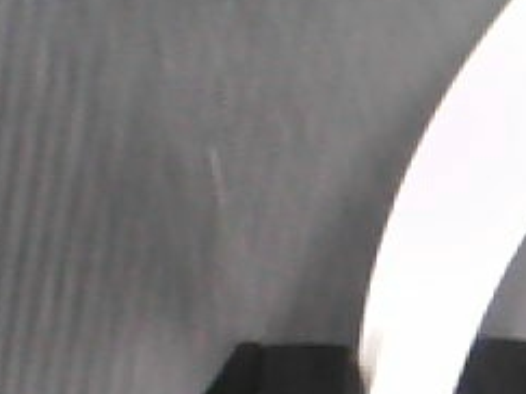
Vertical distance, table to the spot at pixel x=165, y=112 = 0.000 m
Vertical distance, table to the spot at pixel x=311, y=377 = 0.028 m
